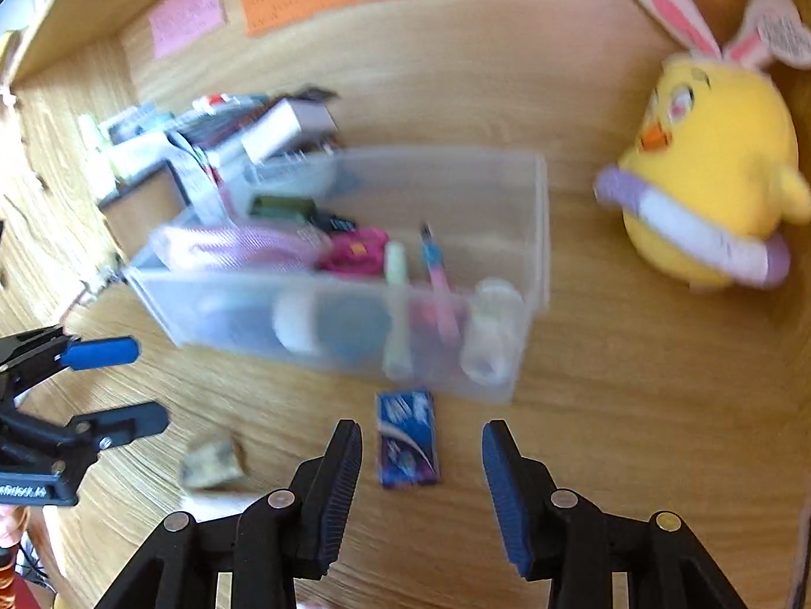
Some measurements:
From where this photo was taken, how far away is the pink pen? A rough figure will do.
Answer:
0.14 meters
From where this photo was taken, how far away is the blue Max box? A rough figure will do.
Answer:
0.17 meters
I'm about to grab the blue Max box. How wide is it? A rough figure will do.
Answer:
0.03 meters
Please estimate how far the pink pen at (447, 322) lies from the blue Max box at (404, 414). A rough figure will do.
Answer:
0.06 meters
